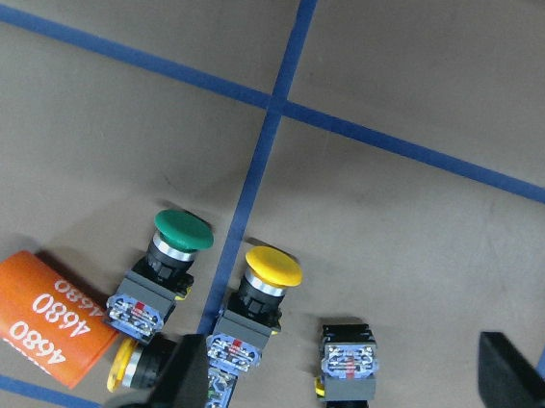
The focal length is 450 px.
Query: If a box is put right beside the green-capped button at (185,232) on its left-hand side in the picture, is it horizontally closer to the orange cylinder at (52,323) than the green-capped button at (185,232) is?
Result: Yes.
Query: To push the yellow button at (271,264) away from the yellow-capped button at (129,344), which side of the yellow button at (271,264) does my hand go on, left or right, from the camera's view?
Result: Left.
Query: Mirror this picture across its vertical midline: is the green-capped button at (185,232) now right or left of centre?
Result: Right.
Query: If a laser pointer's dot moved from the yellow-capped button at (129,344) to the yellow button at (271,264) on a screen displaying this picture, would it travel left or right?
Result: Right.
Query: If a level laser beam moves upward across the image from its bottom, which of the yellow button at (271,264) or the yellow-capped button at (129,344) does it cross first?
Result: The yellow-capped button.
